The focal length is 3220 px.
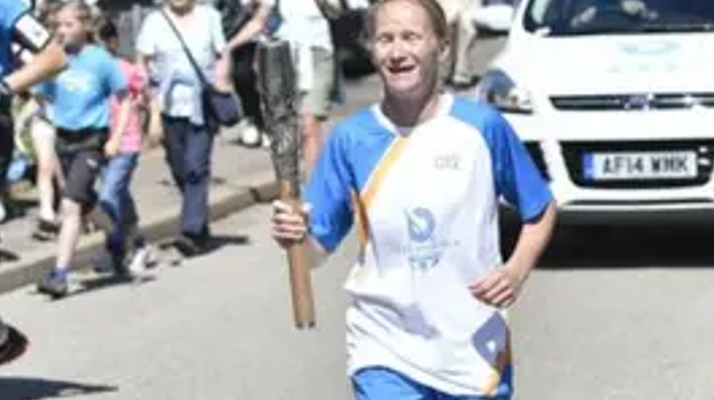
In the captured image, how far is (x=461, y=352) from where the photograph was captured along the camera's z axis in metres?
7.67

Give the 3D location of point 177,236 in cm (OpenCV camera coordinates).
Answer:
(-103, 21, 1847)

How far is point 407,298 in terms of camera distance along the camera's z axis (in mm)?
7684

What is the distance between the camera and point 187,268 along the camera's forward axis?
17437 mm

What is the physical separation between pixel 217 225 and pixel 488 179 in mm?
11991

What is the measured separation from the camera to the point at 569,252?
1737 centimetres

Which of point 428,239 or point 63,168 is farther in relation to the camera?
point 63,168

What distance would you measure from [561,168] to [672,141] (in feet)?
1.94

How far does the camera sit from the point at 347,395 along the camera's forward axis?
12585 mm

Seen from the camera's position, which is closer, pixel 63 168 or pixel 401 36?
pixel 401 36

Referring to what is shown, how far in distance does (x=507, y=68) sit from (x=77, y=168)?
239cm

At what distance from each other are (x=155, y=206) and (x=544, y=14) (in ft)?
10.5

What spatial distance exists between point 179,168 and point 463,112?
33.0 feet

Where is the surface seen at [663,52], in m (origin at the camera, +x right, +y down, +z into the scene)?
(1.60, -0.77, 16.76)

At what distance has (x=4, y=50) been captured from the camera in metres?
12.3

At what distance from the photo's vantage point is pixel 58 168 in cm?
1855

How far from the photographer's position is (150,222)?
18.9 m

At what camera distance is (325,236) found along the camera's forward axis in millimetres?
7739

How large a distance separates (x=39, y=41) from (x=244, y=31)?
8269 mm

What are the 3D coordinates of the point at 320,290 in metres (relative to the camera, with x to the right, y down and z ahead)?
(-0.19, 0.46, 16.38)
